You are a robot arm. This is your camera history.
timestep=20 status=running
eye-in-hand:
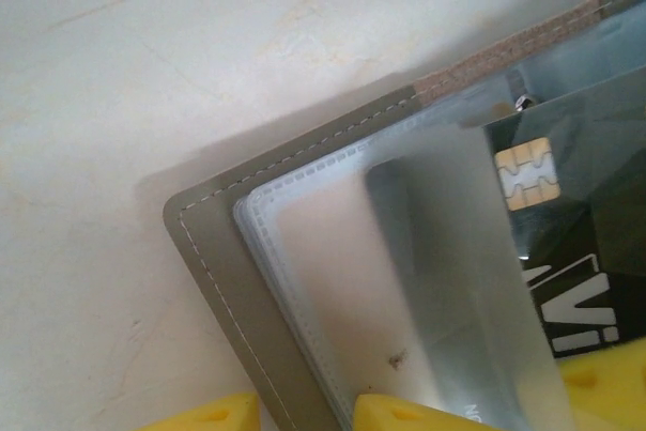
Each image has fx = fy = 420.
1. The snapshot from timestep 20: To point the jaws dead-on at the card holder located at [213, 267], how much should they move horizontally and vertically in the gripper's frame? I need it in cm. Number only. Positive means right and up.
[-2.1, 3.2]
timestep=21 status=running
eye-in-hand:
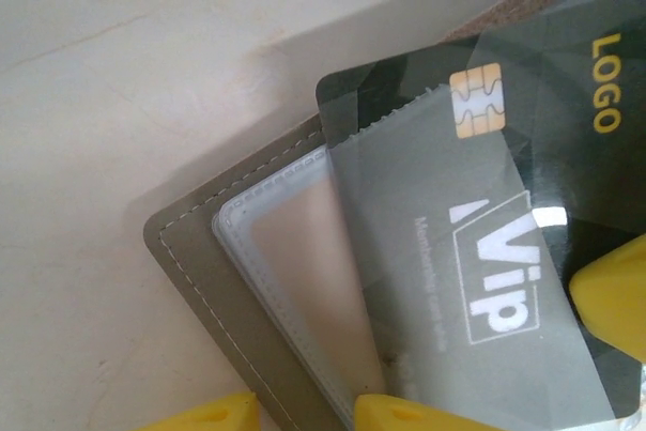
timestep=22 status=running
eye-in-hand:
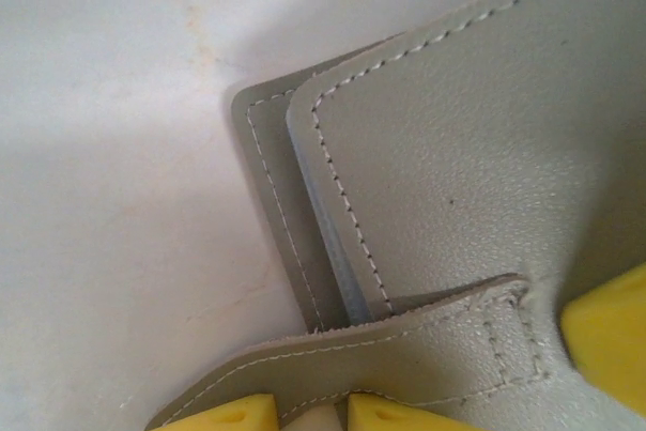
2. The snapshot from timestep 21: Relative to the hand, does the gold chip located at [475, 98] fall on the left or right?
right
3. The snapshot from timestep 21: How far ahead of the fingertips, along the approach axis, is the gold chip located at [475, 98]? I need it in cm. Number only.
0.6
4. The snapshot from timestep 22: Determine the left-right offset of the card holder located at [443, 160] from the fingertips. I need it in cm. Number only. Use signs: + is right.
2.4
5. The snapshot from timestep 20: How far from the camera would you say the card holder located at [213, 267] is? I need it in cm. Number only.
8.8
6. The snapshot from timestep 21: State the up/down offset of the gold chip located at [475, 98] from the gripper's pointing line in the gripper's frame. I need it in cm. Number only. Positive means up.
6.5
